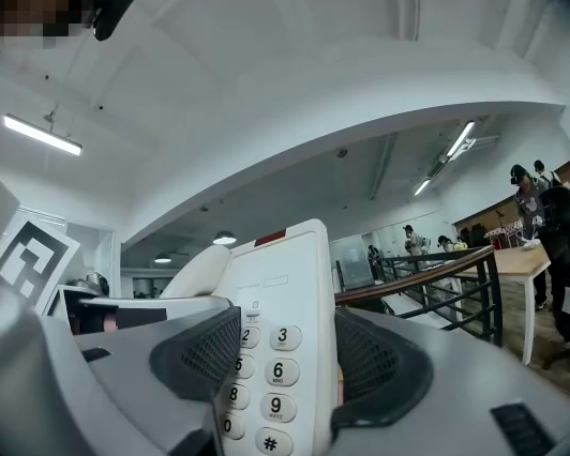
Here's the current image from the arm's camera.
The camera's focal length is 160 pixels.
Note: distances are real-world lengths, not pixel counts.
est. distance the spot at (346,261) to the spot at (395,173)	371cm
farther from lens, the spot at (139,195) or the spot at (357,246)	the spot at (357,246)
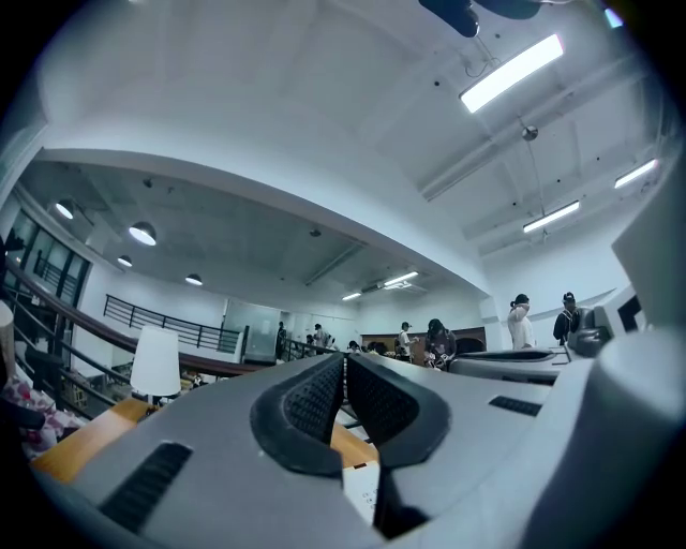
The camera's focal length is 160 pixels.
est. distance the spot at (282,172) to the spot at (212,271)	536cm
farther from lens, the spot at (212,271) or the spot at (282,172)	the spot at (212,271)
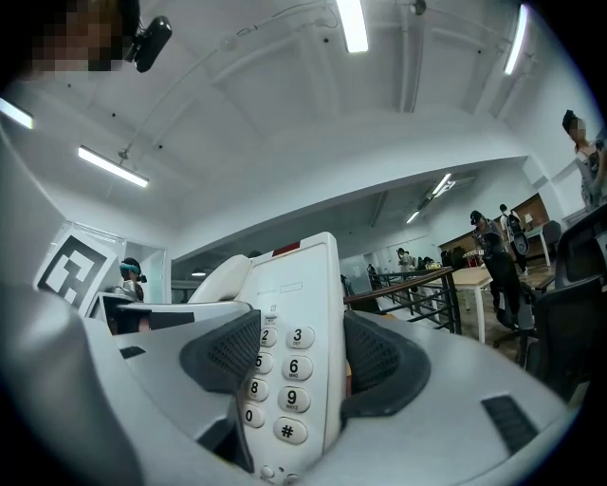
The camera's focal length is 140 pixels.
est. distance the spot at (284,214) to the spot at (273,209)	19cm
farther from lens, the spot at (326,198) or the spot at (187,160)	the spot at (187,160)
